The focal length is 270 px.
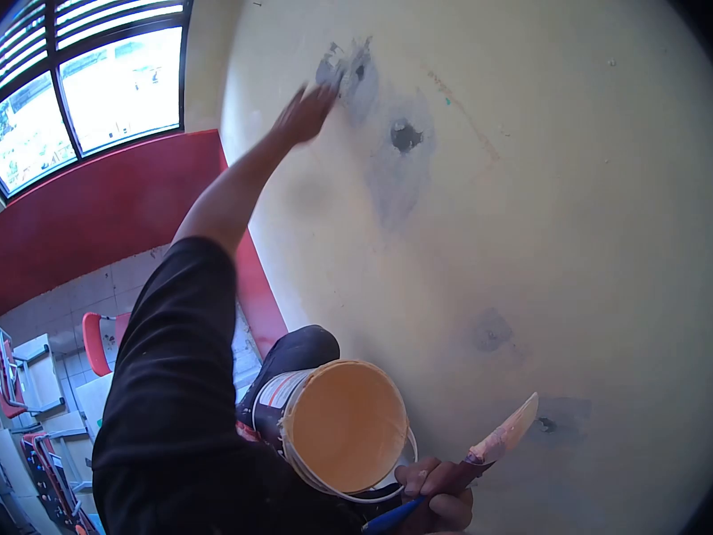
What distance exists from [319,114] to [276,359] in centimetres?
47.0

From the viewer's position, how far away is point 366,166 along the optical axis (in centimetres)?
45.1

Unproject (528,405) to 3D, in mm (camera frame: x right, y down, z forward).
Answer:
(166, 131, 199)

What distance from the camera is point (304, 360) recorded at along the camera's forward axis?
47.2cm

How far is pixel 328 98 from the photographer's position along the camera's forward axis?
0.446 m

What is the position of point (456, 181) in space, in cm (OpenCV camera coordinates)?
(12.7, -11.0, 31.9)

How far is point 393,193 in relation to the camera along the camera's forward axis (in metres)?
0.419

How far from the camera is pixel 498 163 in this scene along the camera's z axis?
0.263 metres

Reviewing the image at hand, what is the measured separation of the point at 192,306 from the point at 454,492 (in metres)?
0.285

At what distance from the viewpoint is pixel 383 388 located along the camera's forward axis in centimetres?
36.7

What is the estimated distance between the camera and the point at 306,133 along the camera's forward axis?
0.439 metres

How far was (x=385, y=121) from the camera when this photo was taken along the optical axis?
1.260 feet

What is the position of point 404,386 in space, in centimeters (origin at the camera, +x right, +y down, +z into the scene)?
(10.1, 24.7, 52.7)

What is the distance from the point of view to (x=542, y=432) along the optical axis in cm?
26.8

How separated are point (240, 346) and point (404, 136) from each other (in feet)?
6.605
